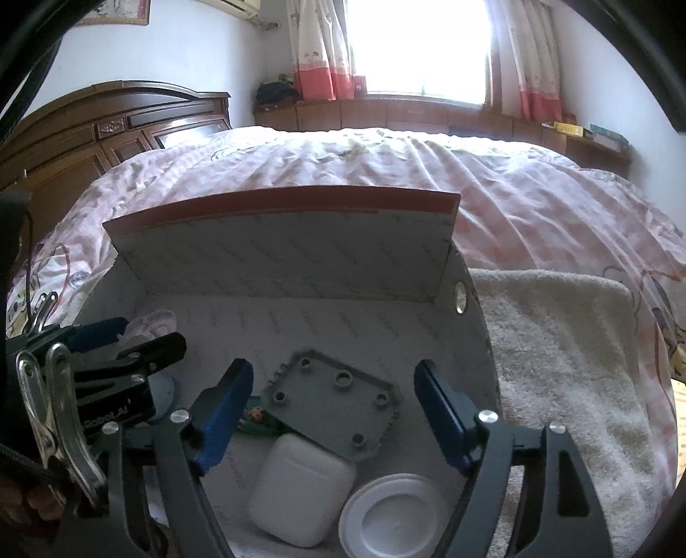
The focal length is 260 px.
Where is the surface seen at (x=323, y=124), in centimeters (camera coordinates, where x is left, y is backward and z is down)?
(6.8, -187.7, -141.7)

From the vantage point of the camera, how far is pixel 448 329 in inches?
5.75

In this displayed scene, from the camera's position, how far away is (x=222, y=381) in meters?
0.092

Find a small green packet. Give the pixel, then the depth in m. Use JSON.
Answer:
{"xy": [257, 419], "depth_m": 0.125}

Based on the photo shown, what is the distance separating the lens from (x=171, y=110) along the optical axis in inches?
39.18

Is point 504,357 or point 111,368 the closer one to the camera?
point 111,368

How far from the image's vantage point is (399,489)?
69 millimetres

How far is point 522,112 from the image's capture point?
1531 mm

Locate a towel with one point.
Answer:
(557,343)

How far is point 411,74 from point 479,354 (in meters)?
2.816

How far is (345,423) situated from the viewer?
113 millimetres

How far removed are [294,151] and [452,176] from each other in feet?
0.899

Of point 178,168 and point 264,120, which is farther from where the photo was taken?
point 264,120

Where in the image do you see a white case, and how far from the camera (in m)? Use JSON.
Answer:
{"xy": [299, 489], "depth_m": 0.092}

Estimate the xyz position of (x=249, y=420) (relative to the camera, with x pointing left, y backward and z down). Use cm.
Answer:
(4.5, -12.5, 6.8)

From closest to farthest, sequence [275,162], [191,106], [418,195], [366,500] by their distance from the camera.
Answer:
1. [366,500]
2. [418,195]
3. [275,162]
4. [191,106]

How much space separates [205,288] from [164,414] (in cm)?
10.9

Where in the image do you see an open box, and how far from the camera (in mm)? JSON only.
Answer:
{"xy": [299, 262], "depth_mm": 168}

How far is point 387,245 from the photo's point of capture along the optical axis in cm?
14.6

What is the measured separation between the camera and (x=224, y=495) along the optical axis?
4.02 inches

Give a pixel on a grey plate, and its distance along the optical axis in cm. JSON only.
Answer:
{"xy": [338, 404], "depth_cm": 12.1}

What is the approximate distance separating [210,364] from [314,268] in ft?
0.321

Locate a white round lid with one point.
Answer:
(395,519)
